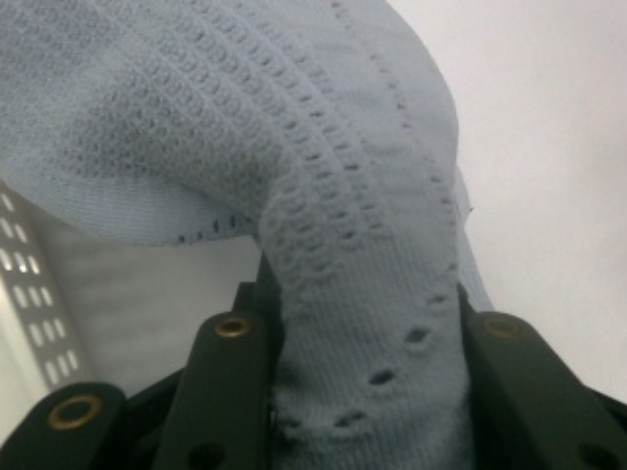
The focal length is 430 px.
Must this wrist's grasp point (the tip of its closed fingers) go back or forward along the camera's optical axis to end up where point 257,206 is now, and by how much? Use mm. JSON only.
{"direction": "back", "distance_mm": 34}

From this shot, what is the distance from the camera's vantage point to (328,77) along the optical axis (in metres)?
0.08

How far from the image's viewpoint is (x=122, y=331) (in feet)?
0.69

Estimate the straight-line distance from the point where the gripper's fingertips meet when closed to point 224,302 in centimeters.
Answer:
12.7

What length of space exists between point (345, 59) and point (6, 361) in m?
0.21

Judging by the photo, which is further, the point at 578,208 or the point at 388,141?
the point at 578,208

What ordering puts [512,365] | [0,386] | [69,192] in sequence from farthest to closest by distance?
1. [0,386]
2. [69,192]
3. [512,365]

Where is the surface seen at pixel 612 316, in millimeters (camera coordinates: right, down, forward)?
(208, 57, 300)

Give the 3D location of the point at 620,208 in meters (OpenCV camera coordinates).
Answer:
(0.221, -0.019, 0.311)

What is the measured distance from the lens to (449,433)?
0.07 meters

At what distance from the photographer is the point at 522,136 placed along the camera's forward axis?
291 mm

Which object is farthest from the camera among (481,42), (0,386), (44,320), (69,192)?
(481,42)

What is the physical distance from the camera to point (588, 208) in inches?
11.90

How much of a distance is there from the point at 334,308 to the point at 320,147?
0.03 meters

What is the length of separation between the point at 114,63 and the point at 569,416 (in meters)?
0.09

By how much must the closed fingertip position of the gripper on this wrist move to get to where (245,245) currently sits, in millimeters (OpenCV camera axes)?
(-43, -2, 117)

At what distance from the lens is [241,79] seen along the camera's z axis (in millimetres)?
77

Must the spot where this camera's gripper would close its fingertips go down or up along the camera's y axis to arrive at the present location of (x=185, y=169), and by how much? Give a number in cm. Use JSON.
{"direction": "up", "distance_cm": 2.0}

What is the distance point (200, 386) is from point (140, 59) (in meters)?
0.06

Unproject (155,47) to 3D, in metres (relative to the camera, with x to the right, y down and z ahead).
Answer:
(-0.030, -0.035, 0.079)

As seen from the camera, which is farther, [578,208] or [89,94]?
[578,208]

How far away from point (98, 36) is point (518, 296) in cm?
27.4

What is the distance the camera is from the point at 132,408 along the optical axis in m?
0.07

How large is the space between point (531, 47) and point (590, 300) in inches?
7.10

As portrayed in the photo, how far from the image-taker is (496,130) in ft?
0.94

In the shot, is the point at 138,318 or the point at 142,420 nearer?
the point at 142,420

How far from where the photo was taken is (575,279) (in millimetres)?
293
